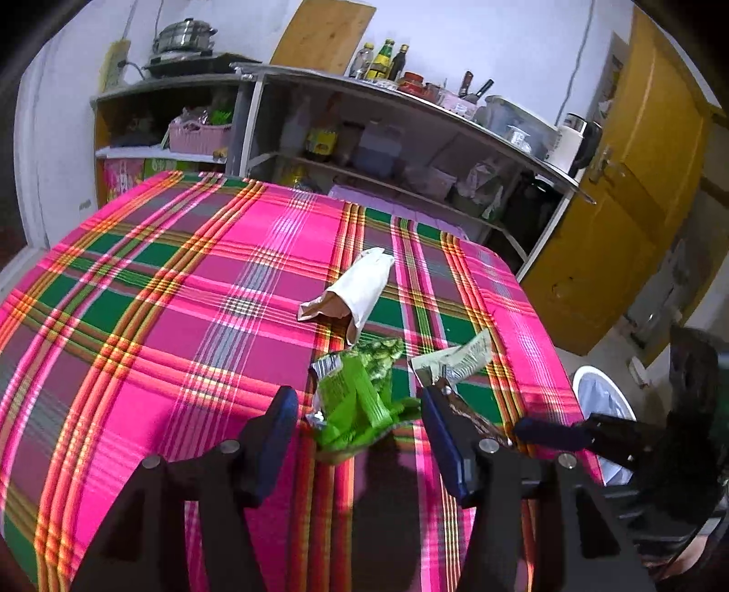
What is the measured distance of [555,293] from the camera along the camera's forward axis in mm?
1057

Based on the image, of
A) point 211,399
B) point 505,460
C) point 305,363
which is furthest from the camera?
point 305,363

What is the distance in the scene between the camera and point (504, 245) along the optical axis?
1.075 m

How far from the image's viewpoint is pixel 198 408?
5.04 inches

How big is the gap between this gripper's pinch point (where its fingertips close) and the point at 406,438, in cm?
5.2

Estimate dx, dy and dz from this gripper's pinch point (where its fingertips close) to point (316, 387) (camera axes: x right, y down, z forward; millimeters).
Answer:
(-26, 7, 31)

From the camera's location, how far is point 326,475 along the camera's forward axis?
4.97 inches

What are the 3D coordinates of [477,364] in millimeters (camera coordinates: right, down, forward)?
(91, 36, 205)

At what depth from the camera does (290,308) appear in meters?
0.203

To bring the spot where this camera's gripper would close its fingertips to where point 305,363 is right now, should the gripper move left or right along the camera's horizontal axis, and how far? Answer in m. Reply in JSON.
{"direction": "left", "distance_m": 0.035}

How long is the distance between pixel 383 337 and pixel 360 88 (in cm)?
73.2

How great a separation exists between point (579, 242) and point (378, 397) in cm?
123.3

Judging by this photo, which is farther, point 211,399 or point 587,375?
point 587,375

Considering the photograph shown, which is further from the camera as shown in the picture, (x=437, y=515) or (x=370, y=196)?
(x=370, y=196)

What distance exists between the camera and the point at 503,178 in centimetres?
101.4

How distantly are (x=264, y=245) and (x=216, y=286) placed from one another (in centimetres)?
7.4

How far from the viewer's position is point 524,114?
680 millimetres

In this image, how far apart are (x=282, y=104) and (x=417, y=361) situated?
3.400ft

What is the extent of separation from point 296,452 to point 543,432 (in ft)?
0.530

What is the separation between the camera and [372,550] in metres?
0.102

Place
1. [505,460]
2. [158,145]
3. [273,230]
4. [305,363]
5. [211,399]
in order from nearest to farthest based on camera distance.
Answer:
[505,460] < [211,399] < [305,363] < [273,230] < [158,145]

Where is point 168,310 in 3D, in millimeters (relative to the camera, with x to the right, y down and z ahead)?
(-136, -5, 164)

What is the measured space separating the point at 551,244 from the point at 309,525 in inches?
47.13

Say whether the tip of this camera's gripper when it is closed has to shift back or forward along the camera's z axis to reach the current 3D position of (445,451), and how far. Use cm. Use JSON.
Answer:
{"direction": "back", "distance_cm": 4.9}

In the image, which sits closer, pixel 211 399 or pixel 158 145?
pixel 211 399

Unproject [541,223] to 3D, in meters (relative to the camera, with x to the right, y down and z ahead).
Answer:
(0.774, -0.406, 0.972)

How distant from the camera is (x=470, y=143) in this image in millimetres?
956
